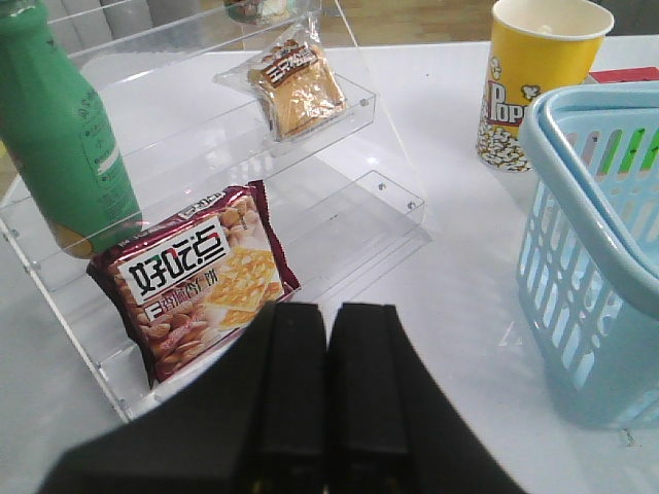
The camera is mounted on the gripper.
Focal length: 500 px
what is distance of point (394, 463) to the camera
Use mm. 70 millimeters
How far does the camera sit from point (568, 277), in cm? 37.2 centimeters
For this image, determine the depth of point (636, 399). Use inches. 13.6 inches
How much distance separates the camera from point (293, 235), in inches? 21.7 inches
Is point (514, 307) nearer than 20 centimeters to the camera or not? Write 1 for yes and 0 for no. 0
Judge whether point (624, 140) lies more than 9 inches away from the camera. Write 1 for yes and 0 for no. 1
